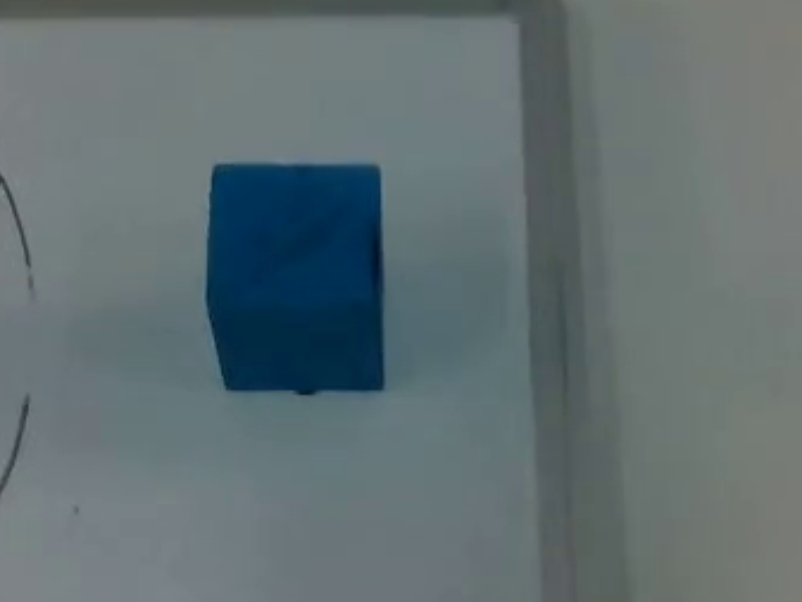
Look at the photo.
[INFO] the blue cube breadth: 5 cm.
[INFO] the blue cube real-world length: 7 cm.
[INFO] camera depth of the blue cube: 40 cm.
